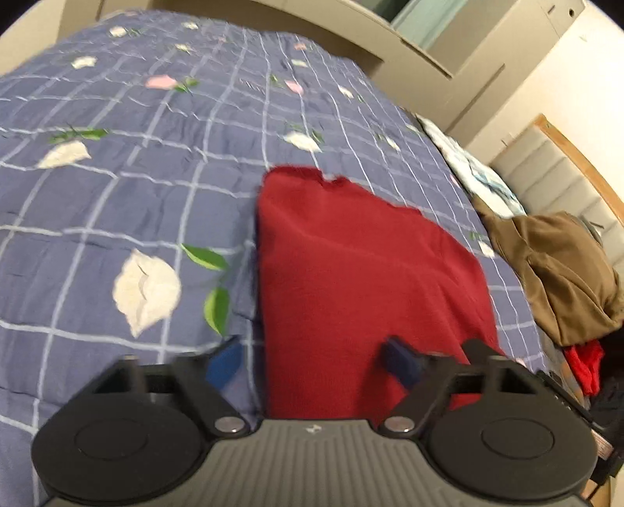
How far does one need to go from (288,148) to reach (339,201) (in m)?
0.134

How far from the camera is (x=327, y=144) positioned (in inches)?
15.03

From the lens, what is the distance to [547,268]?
57.2 centimetres

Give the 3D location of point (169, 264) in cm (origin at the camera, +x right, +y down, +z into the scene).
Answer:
(-9.1, -0.4, 16.4)

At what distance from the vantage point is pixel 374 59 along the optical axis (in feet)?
4.395

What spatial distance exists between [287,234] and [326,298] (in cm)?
5.5

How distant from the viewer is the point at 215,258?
18.4 cm

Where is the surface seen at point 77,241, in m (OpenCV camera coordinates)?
(-0.150, -0.018, 0.137)

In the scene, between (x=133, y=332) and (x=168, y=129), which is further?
(x=168, y=129)

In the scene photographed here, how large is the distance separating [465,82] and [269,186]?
2011 mm

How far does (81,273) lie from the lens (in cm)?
12.9

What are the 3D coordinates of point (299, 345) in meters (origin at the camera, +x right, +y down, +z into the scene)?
(-0.008, 0.038, 0.144)

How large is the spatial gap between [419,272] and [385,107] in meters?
0.696

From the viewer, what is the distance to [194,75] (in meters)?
0.345

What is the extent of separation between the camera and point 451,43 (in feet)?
4.631

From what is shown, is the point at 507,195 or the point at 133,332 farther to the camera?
the point at 507,195

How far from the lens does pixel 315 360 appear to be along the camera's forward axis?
0.138 metres

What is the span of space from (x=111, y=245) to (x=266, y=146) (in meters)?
0.217

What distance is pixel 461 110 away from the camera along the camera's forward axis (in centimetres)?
164.7

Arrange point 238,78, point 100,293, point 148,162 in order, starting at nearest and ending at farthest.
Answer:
1. point 100,293
2. point 148,162
3. point 238,78

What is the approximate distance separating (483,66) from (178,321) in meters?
2.203

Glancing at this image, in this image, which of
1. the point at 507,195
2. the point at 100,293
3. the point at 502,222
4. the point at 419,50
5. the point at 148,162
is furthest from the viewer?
the point at 419,50
